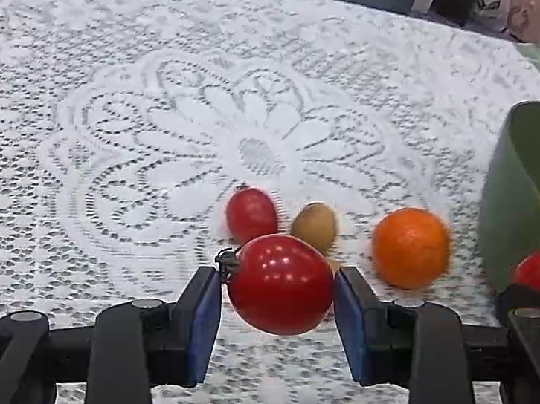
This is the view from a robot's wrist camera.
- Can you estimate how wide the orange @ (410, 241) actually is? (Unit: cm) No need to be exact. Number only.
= 4
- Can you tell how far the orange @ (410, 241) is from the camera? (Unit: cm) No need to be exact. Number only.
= 28
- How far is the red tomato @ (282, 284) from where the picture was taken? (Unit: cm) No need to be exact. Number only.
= 14
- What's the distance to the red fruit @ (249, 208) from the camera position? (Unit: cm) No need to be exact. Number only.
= 27
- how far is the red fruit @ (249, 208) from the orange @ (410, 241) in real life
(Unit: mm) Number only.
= 84
